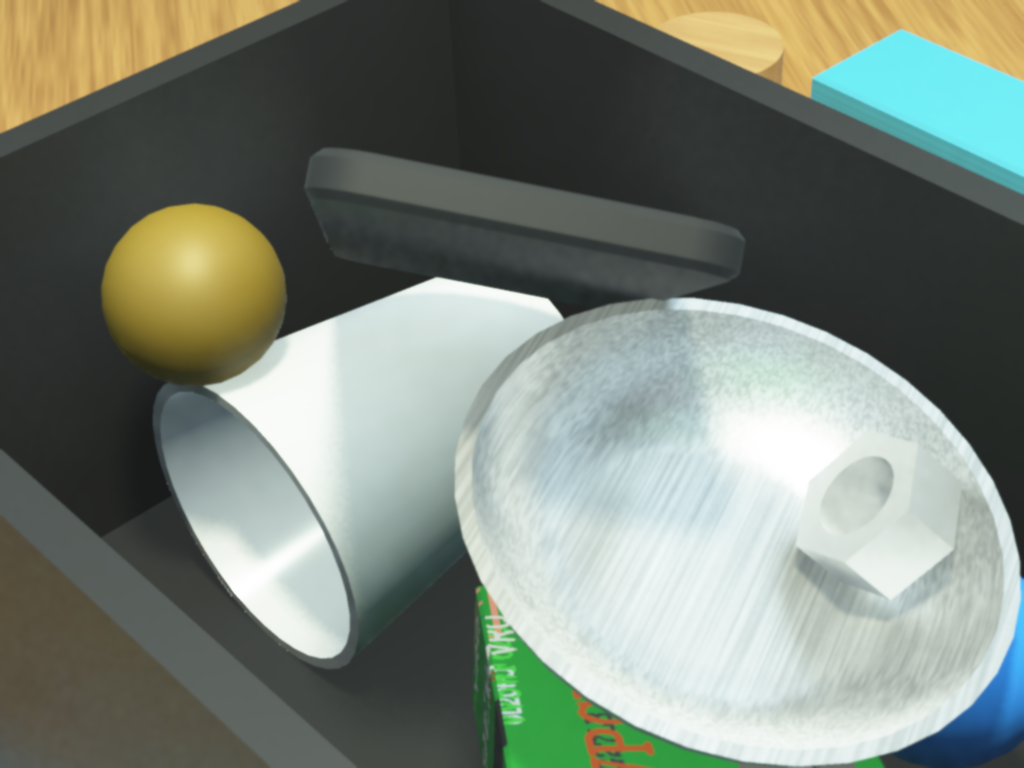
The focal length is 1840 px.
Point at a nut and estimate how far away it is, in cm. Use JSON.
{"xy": [899, 526], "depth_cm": 32.5}
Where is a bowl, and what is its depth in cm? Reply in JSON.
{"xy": [693, 529], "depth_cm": 34.8}
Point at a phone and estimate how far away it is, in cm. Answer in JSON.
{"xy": [512, 232], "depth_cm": 28.1}
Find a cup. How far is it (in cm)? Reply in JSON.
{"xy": [348, 456], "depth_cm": 40.0}
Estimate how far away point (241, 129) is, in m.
0.45
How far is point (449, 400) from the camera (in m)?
0.42
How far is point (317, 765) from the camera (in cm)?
27.1
